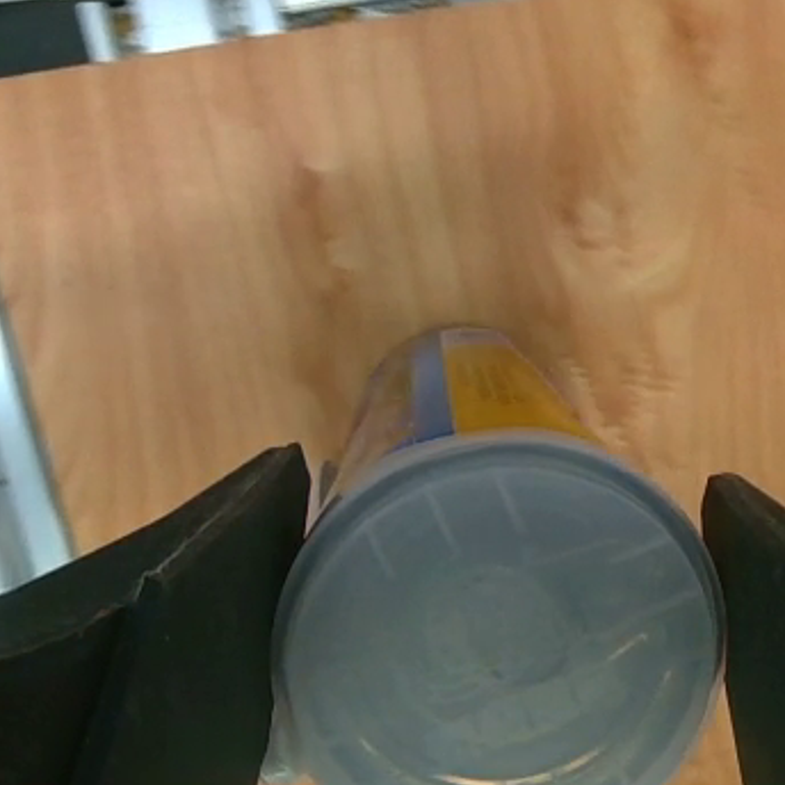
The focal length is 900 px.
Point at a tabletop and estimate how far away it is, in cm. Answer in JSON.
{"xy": [681, 158], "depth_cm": 26.8}
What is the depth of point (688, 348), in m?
0.278
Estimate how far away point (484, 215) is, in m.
0.260
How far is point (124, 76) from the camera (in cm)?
23.7
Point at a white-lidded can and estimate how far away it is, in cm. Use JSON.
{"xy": [498, 649], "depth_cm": 11.0}
